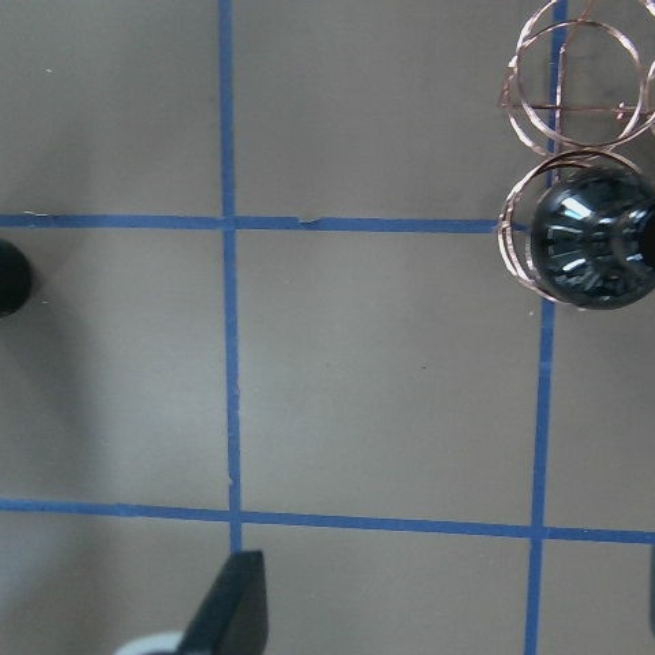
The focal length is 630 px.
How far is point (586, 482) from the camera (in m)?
0.49
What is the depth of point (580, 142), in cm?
45.5
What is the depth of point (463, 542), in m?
0.51
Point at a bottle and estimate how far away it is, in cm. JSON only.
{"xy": [609, 235], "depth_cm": 25.5}
